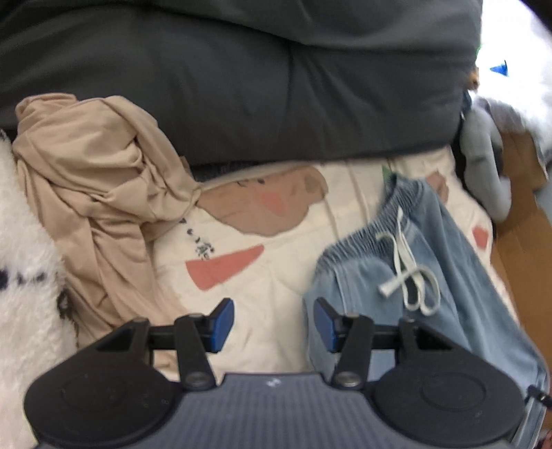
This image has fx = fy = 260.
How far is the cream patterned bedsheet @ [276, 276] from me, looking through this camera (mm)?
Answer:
Approx. 313 mm.
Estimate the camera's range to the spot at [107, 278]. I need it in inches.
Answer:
Approx. 7.4 in.
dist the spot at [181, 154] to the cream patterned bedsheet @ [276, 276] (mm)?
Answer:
Approx. 201 mm.
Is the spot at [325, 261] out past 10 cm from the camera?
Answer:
Yes.
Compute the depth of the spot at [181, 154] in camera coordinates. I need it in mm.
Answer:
Approx. 305 mm.
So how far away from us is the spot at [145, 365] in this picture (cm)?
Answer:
Approx. 6.3 cm.
